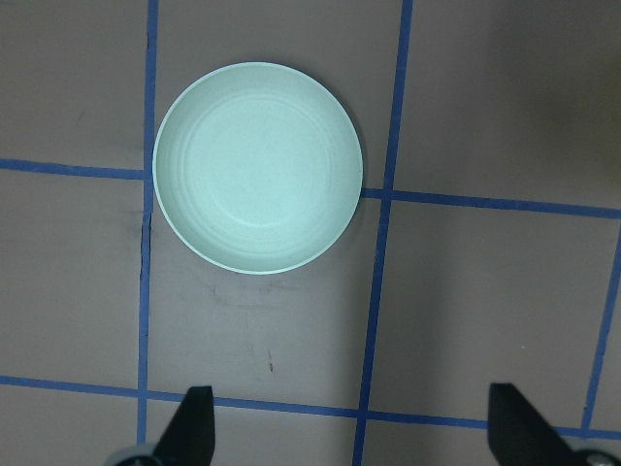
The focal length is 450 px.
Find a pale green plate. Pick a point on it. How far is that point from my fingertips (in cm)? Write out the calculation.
Where the fingertips would meet: pixel (347, 395), depth ≈ 16.0 cm
Pale green plate: pixel (258, 166), depth ≈ 44.9 cm
Forward = object depth - fingertip depth = 44.9 - 16.0 = 28.9 cm
Right of the fingertips ≈ -6.8 cm
Down from the fingertips ≈ -12.4 cm
Total distance = √(forward² + right² + down²) = √(28.9² + (-6.8)² + (-12.4)²) = 32.2 cm
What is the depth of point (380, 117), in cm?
44.2
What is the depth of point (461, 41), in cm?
42.9
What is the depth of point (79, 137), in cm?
45.3
